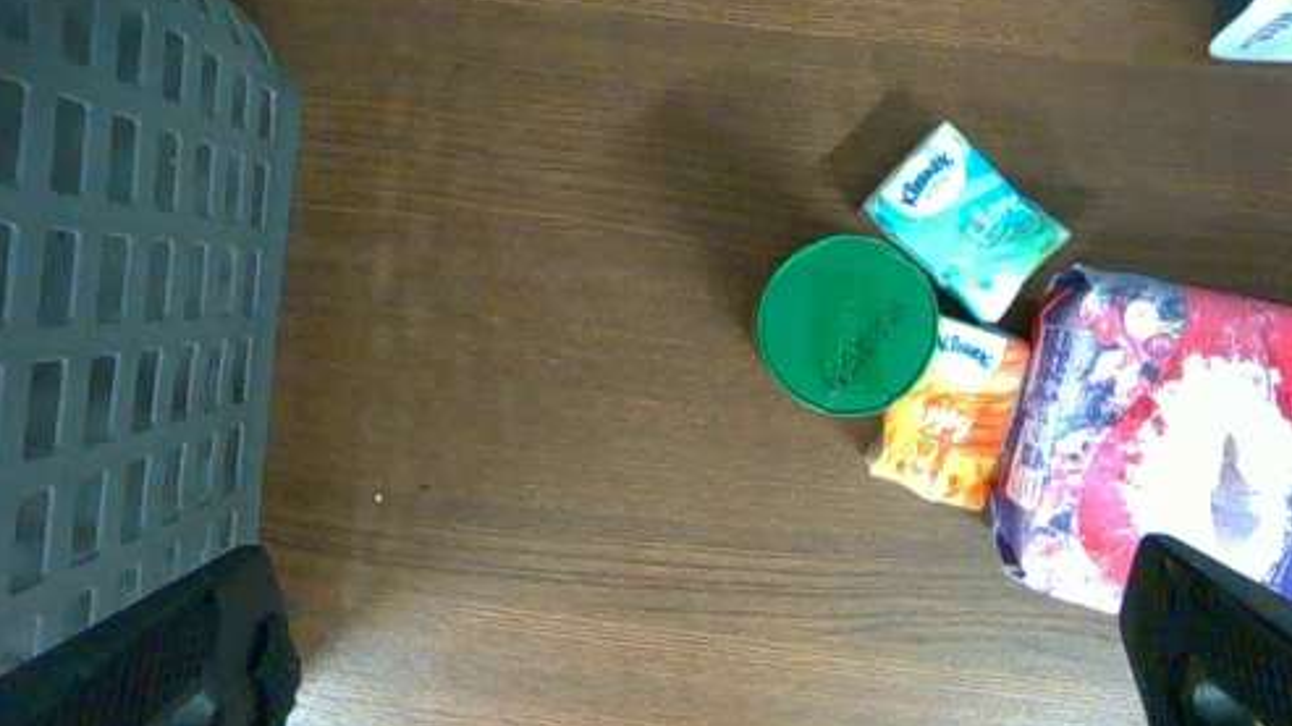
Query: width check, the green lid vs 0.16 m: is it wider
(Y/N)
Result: N
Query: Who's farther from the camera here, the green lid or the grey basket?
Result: the green lid
